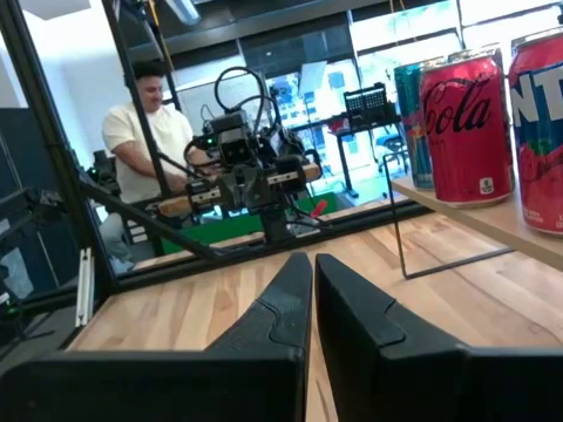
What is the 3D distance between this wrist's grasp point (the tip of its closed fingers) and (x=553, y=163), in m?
0.191

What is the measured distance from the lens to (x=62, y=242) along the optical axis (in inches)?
135.76

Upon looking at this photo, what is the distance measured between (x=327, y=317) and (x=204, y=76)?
4610 millimetres

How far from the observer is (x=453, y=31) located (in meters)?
4.448

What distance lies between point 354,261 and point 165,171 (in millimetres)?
1573

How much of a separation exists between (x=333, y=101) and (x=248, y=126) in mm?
4107

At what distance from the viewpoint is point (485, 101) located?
29.8 centimetres

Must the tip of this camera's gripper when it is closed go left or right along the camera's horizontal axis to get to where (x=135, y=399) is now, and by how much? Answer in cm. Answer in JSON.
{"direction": "left", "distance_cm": 2.5}

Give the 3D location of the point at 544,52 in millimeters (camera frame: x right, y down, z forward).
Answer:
(146, -88, 210)

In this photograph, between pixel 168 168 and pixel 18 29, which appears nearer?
pixel 18 29

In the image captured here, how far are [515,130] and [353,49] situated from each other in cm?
459.2

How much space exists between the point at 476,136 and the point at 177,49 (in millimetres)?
4489

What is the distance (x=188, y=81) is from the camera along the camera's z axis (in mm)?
4323

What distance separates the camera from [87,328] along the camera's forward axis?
64.9cm

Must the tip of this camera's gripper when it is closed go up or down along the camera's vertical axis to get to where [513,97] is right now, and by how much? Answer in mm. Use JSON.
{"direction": "up", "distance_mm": 89}

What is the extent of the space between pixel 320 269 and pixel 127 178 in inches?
82.96

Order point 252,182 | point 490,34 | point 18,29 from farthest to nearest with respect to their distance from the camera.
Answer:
point 490,34, point 18,29, point 252,182

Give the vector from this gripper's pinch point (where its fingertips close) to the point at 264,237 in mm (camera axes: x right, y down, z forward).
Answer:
(-48, 38, 715)

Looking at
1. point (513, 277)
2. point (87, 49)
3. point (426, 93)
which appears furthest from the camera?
point (87, 49)

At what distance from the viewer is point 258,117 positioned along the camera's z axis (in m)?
0.624

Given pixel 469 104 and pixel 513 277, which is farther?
pixel 513 277

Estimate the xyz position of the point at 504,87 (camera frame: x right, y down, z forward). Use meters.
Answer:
(0.187, -0.104, 0.317)

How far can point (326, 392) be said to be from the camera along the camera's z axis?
36.9 cm

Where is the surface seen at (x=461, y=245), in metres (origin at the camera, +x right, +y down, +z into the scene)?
(0.284, 0.055, 0.601)

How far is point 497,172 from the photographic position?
315 mm

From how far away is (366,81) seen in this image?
4.489 metres

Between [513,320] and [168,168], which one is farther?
[168,168]
